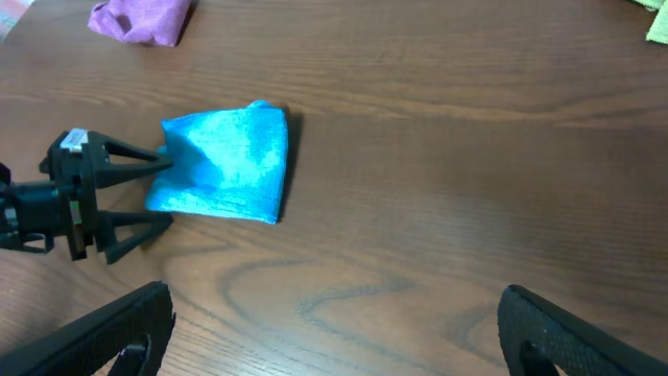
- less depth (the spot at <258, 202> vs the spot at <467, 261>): spot at <467, 261>
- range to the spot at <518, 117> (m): 0.346
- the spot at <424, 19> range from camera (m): 0.438
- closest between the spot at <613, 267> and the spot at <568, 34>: spot at <613, 267>
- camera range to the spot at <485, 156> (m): 0.339
